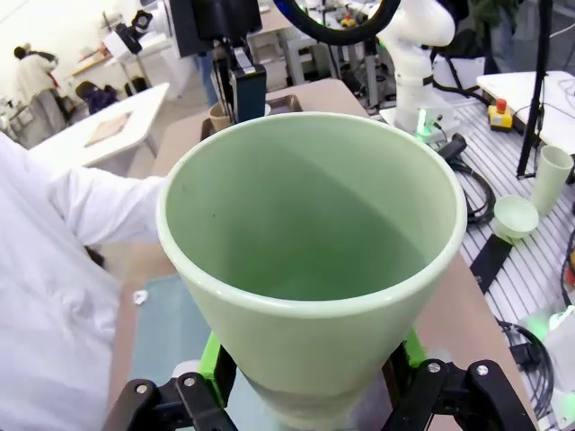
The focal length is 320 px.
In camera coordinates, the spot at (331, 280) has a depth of 162 millimeters.
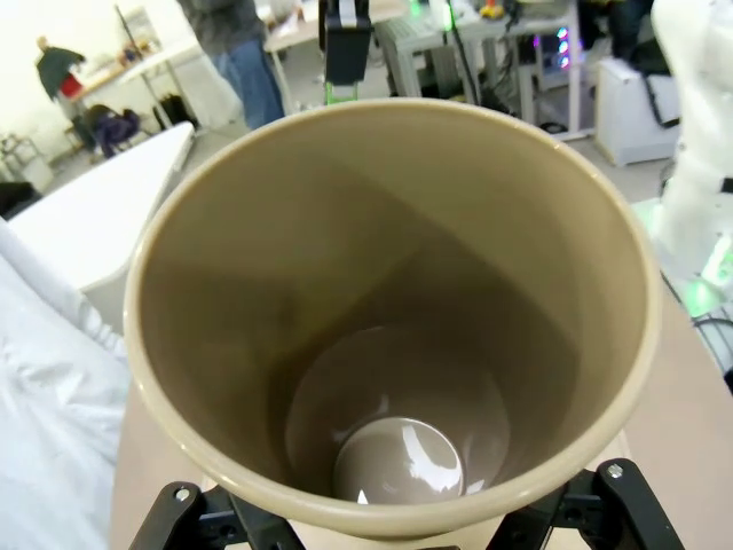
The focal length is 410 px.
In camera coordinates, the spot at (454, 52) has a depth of 2046 millimeters.
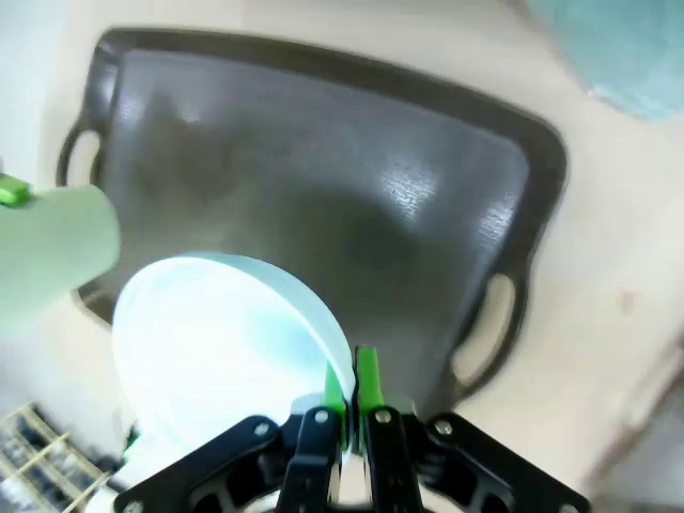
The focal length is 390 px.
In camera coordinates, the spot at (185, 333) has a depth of 175 millimeters.
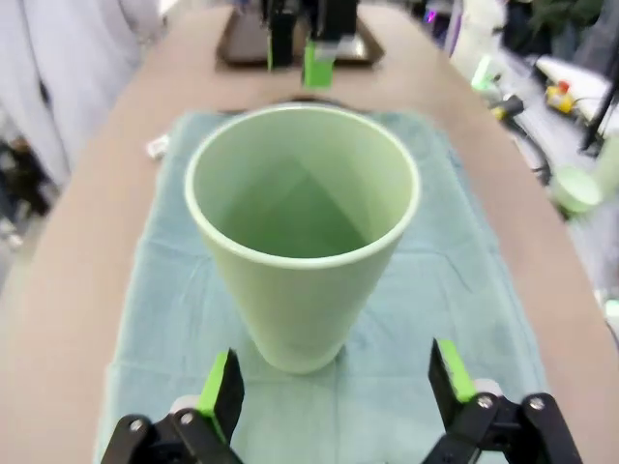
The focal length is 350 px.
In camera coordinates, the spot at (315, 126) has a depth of 151 millimeters.
